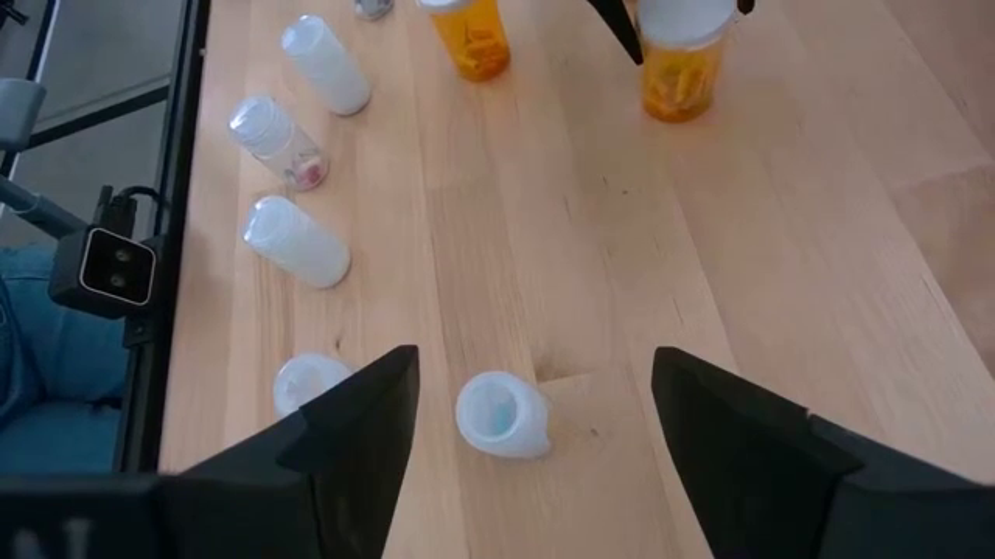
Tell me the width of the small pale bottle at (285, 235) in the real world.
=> about 3.1 centimeters
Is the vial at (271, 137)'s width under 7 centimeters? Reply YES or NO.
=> YES
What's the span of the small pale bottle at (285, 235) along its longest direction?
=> about 6.4 centimeters
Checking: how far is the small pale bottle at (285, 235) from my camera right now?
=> about 26.5 centimeters
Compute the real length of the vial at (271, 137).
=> about 6.7 centimeters
